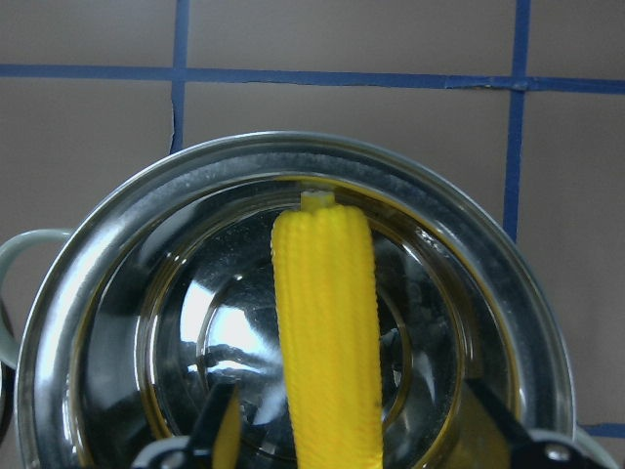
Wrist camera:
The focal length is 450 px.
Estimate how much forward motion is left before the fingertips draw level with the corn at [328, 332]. approx. 7.2 centimeters
